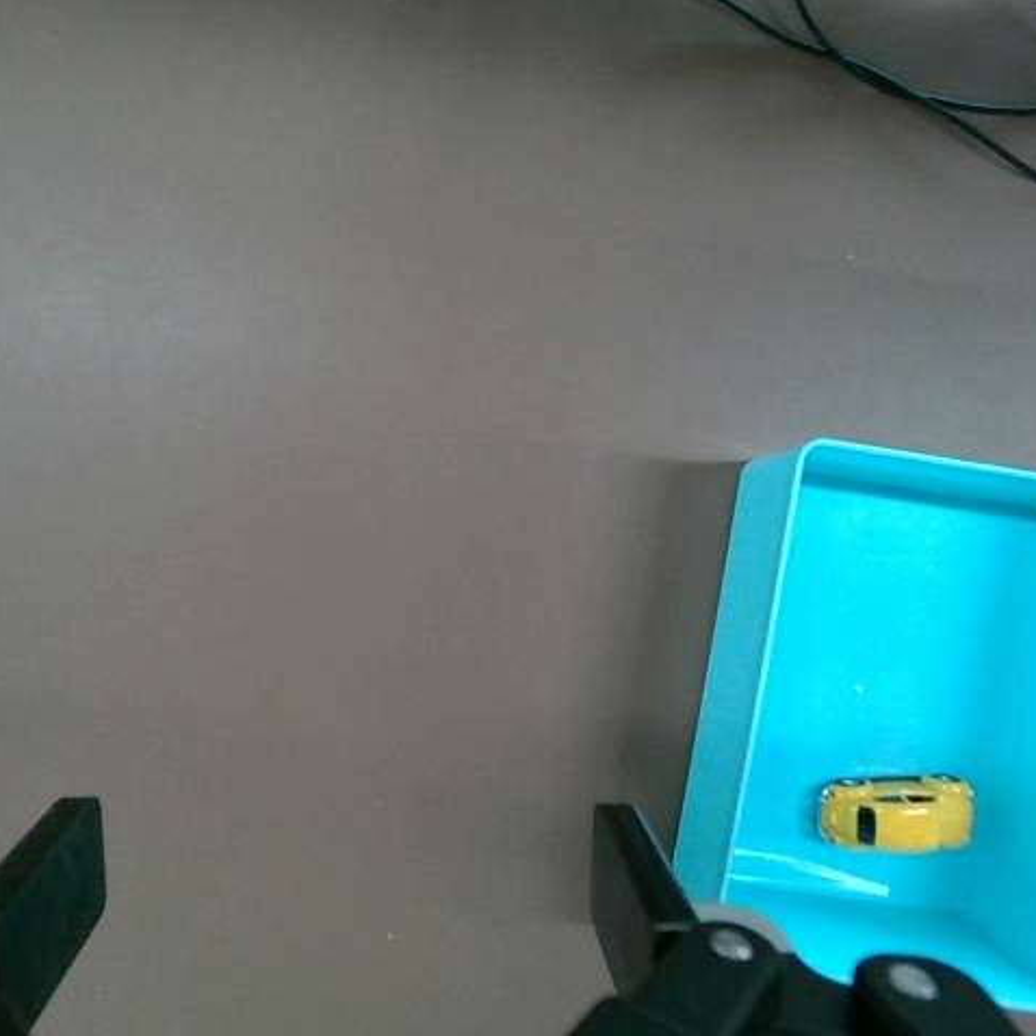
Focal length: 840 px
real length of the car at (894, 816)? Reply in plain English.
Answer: 10.4 cm or so.
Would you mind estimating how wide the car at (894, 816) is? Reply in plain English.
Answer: Around 4.9 cm across.
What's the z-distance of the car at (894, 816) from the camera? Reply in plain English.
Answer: Looks like 56.6 cm.
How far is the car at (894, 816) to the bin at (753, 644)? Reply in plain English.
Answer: approx 18.0 cm
